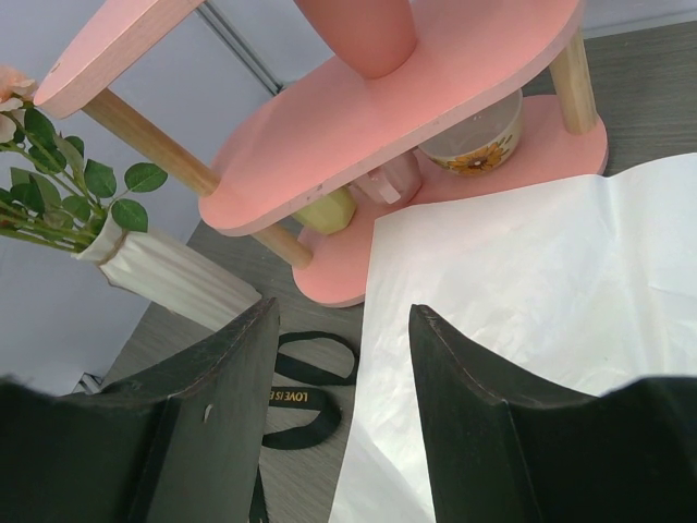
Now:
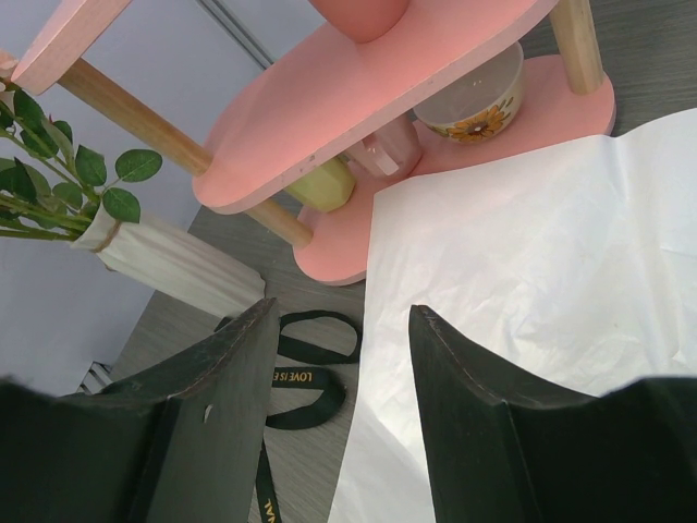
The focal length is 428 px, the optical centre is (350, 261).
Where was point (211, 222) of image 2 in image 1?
[210, 238]
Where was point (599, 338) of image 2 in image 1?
[589, 370]
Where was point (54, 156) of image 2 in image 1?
[63, 171]
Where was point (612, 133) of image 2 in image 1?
[604, 173]
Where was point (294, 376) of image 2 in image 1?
[290, 396]
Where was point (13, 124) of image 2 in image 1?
[24, 140]
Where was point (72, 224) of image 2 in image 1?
[77, 239]
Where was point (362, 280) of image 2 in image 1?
[360, 303]
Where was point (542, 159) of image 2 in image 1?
[538, 194]
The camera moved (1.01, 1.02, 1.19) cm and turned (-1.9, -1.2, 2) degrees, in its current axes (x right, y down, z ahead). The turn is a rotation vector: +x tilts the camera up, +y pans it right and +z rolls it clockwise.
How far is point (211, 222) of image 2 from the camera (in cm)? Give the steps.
Same point in image 1: (210, 238)
Lens distortion: small
Without the rotation = (210, 238) rotated by (1.9, 1.2, -2) degrees = (219, 229)
Shift in x = 219 - 211 = 8 px, too small to triangulate
Depth by eye ≈ 78.1 cm
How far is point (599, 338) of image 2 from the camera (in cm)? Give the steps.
Same point in image 1: (589, 370)
Lens distortion: small
Without the rotation = (589, 370) rotated by (1.9, 1.2, -2) degrees = (602, 348)
Shift in y = 348 - 338 = 10 px
Pixels from centre = 348 - 261 = 87 px
Depth = (focal length * move down - pixels from centre * move ahead) / shift = (428 * 1.02 - 87 * 1.19) / 10 = (436.56 - 103.53) / 10 = 333.03 / 10 = 33.3 cm
